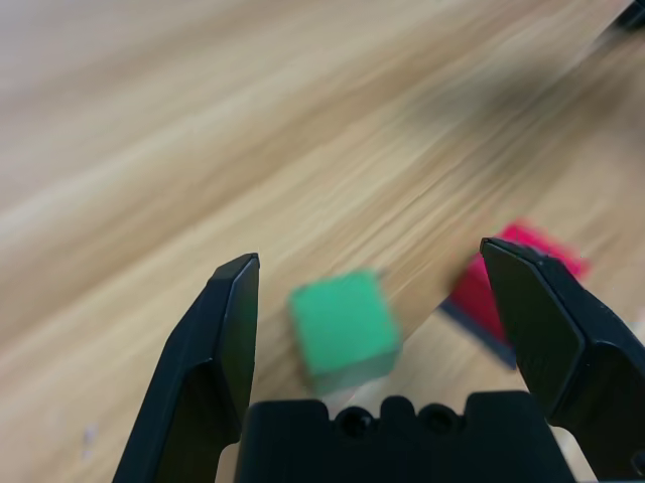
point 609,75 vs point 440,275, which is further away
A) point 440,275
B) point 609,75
B

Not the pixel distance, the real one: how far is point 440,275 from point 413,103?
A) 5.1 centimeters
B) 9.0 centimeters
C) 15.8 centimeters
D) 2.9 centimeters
C

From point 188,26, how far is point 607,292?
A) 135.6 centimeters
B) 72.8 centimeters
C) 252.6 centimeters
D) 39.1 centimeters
D

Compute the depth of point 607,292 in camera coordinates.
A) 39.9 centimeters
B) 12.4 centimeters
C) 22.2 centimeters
C

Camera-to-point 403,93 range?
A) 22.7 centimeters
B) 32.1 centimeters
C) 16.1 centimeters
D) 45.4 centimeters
B

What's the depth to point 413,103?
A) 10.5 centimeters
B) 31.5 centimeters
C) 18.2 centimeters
B

